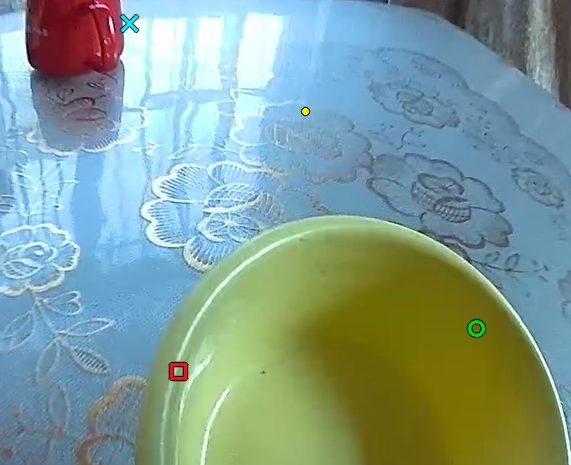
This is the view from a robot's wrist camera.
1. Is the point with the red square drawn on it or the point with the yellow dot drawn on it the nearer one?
the point with the red square drawn on it
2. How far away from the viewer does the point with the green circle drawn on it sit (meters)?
about 0.140m
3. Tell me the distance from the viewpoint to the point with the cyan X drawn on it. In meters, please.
about 0.526m
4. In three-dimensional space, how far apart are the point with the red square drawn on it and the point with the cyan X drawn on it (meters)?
about 0.530m
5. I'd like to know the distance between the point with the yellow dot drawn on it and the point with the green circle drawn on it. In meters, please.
about 0.307m
